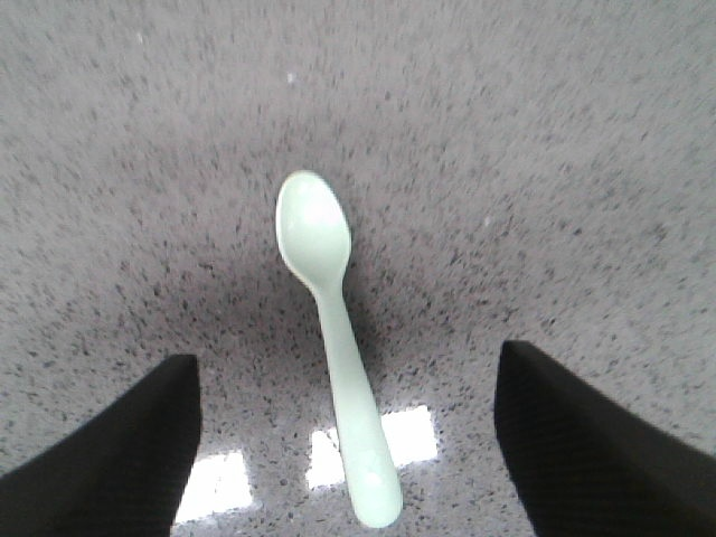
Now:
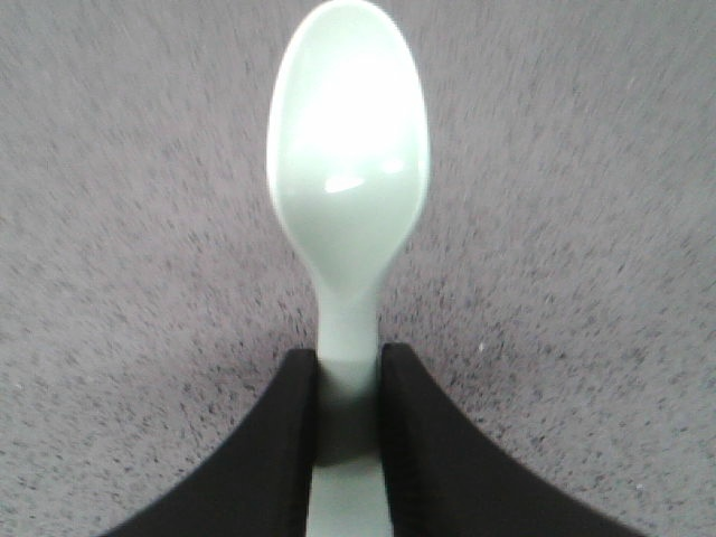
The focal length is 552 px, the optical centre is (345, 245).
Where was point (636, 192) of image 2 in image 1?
[665, 48]
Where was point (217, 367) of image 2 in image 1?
[166, 245]
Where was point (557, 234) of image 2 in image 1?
[576, 93]
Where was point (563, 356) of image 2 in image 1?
[575, 234]
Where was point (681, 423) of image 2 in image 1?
[696, 307]
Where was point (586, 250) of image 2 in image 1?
[608, 113]
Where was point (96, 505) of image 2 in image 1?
[18, 409]
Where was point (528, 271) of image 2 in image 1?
[542, 136]
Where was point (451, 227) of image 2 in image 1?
[454, 81]
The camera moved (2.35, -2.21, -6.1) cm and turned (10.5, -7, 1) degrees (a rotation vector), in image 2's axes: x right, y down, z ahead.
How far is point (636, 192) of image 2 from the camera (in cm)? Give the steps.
Match in image 1: (665, 48)
Lens distortion: small
With the camera's turn undone = (665, 48) rotated by (-10.5, 7, -1) degrees = (740, 139)
Shift in x = 740 - 636 = 104 px
Pixels from centre = 740 - 345 = 395 px
Depth = (focal length · move right - pixels from centre · move ahead) / shift = (552 · 2.35 - 395 · (-6.1)) / 104 = (1297.2 - (-2409.5)) / 104 = 3706.7 / 104 = 35.6 cm
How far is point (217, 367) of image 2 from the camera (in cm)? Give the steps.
Match in image 1: (166, 245)
Lens distortion: small
With the camera's turn undone = (166, 245) rotated by (-10.5, 7, -1) degrees = (237, 348)
Shift in x = 237 - 217 = 20 px
Pixels from centre = 237 - 345 = -108 px
Depth = (focal length · move right - pixels from centre · move ahead) / shift = (552 · 2.35 - (-108) · (-6.1)) / 20 = (1297.2 - 658.8) / 20 = 638.4 / 20 = 31.9 cm
